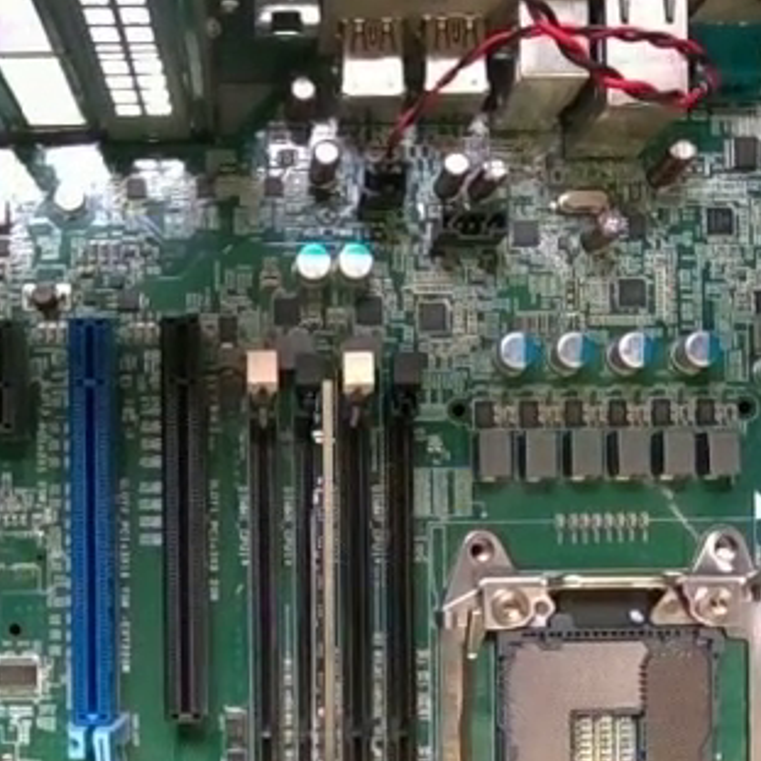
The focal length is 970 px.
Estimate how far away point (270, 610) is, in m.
0.220
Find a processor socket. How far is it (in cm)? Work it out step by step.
Pixel: (600, 745)
Edges: (502, 757), (713, 757)
Apparent size = 713 - 502 = 211 px
True size ≈ 4.8 cm
Distance = focal length · true size / apparent size = 970 · 4.8 / 211 = 22.1 cm
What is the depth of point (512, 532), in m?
0.221
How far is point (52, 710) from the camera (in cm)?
22.1
